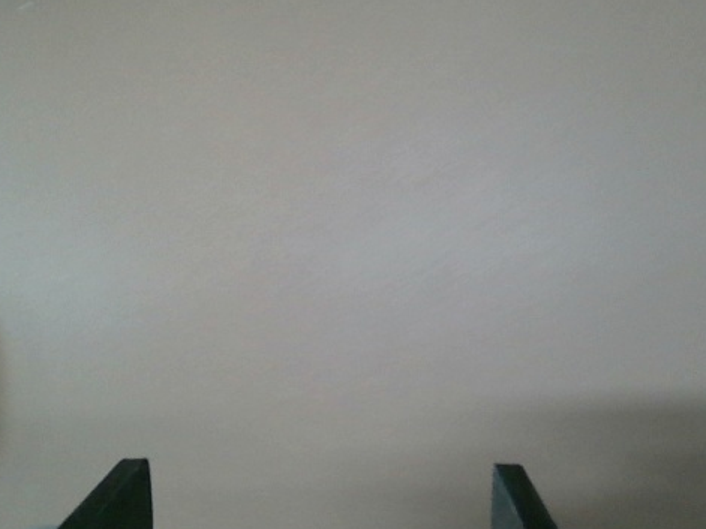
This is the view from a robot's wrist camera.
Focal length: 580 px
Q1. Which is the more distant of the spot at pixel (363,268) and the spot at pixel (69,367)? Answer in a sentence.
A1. The spot at pixel (69,367) lies farther out.

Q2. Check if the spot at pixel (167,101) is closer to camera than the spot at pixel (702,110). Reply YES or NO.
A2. NO

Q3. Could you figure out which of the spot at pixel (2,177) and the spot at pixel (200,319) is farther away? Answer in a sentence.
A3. The spot at pixel (2,177) is more distant.

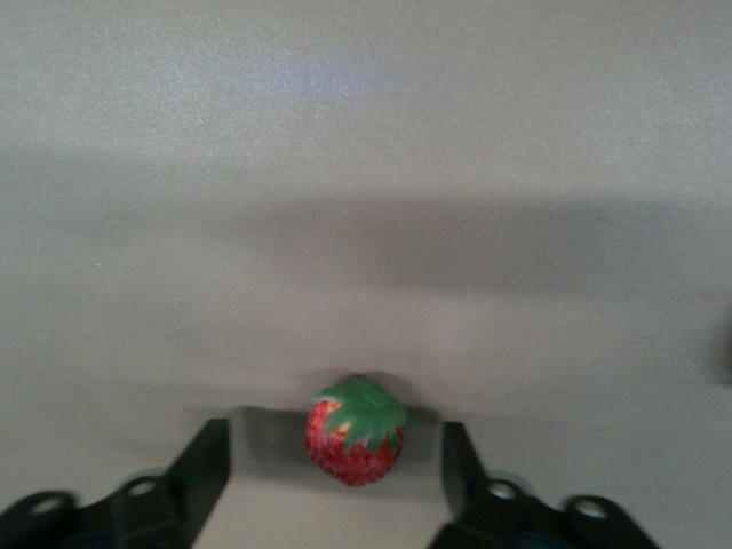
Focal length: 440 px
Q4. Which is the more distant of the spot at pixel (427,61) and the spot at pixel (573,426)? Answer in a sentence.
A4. The spot at pixel (573,426) lies farther out.

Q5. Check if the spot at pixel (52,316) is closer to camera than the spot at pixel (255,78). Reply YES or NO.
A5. NO

